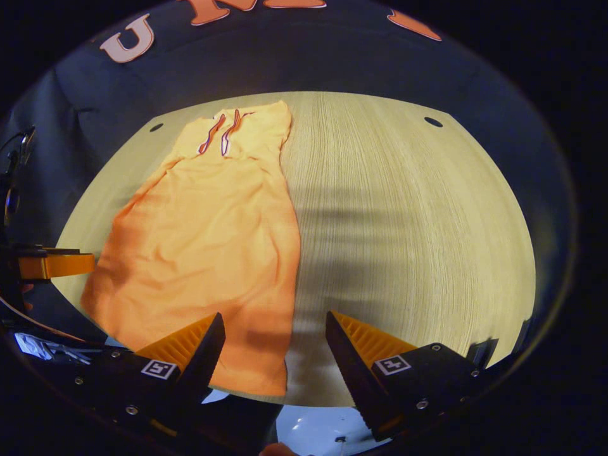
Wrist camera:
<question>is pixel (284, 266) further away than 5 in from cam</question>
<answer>yes</answer>
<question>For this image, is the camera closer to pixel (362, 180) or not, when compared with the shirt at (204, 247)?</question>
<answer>no</answer>
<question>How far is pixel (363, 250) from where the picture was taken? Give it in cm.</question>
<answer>The range from the camera to pixel (363, 250) is 21.1 cm.</answer>
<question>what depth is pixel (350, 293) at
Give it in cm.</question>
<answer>From the lens, pixel (350, 293) is about 18.8 cm away.</answer>
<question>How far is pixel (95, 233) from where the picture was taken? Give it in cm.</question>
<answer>From the viewpoint of this photo, pixel (95, 233) is 22.4 cm away.</answer>
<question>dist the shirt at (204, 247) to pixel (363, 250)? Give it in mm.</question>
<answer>The vector from the shirt at (204, 247) to pixel (363, 250) has a length of 178 mm.</answer>
